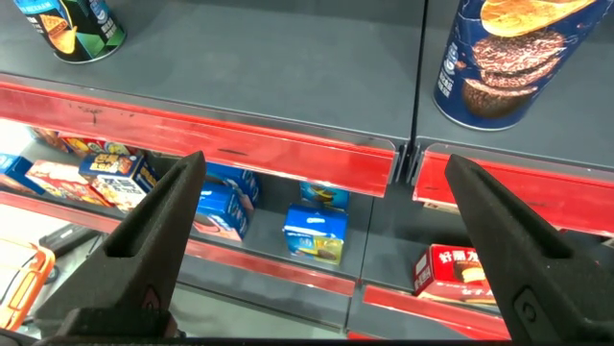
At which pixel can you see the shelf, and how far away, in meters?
[288, 58], 0.285 meters

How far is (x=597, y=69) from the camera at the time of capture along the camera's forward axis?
24.9cm

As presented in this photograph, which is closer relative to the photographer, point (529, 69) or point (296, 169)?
point (529, 69)

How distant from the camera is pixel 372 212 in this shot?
663 mm

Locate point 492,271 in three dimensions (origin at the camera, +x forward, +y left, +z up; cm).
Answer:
(9.5, -5.7, -3.0)

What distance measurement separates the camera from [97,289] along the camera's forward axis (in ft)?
0.22

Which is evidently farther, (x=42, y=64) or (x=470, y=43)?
(x=42, y=64)

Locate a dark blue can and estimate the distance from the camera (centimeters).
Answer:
[508,58], 18.1 centimeters

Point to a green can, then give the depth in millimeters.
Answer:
[72, 24], 269 millimeters

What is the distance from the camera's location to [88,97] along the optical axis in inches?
10.98

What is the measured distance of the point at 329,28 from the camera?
11.98 inches

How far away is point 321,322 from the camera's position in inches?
37.87

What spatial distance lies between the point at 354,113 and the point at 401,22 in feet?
0.42

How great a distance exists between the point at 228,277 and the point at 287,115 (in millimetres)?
905

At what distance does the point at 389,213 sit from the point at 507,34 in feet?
1.70

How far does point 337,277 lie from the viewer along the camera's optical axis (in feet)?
2.00

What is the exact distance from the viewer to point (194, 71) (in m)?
0.28

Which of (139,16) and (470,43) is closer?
(470,43)

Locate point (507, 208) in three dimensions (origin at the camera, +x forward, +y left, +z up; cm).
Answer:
(9.4, -6.2, -1.1)

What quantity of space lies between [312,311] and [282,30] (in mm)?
868
